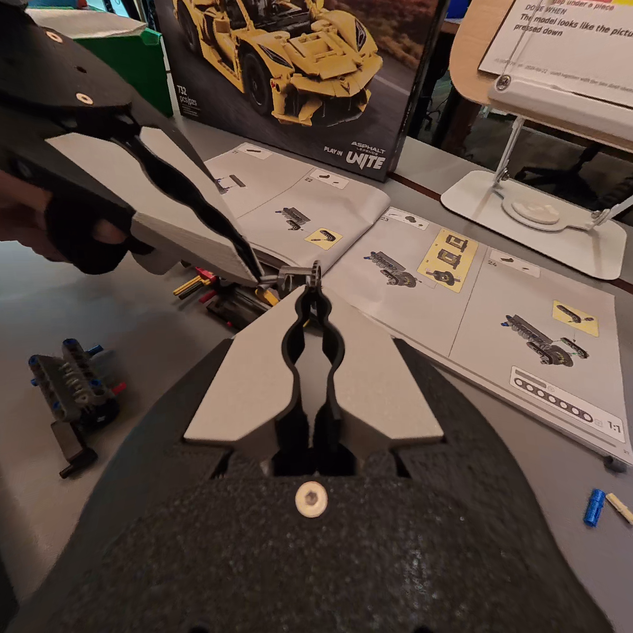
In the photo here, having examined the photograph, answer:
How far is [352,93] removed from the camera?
1.105 ft

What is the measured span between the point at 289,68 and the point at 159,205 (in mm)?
356

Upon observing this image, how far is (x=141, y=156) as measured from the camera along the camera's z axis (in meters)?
0.14

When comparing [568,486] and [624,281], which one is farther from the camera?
[624,281]

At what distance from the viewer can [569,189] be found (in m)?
1.71

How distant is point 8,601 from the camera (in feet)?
0.38

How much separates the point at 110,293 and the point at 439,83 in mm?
3598

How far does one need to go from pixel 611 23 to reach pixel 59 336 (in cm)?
50.9

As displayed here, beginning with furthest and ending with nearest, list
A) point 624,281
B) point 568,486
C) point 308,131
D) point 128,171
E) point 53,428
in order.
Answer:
point 308,131 → point 624,281 → point 568,486 → point 53,428 → point 128,171

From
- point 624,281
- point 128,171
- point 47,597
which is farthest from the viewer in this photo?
point 624,281

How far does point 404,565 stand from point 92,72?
0.745 ft

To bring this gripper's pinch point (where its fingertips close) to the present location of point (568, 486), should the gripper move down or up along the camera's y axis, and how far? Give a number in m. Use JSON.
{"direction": "down", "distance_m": 0.126}

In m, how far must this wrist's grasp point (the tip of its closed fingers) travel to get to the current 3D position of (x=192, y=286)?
0.13

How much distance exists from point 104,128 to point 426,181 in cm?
41.0

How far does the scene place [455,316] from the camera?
24.7 centimetres

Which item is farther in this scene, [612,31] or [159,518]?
[612,31]

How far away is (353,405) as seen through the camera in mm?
72

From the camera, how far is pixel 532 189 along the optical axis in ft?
1.39

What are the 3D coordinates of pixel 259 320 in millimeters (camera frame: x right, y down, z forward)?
(-23, 2, 105)

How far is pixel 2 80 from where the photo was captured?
103 millimetres

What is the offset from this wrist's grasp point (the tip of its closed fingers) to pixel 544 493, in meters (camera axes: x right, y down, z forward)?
(0.146, 0.127, 0.016)

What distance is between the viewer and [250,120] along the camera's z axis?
419 millimetres

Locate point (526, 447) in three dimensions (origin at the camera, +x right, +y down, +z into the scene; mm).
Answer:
(146, 91, 185)

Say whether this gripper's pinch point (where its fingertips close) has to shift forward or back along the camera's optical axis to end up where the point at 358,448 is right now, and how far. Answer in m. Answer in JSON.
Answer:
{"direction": "back", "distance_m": 0.082}

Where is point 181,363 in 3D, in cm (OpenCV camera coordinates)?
(-10.1, 3.5, 19.9)

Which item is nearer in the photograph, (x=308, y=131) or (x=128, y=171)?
(x=128, y=171)

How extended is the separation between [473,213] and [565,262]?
0.12m
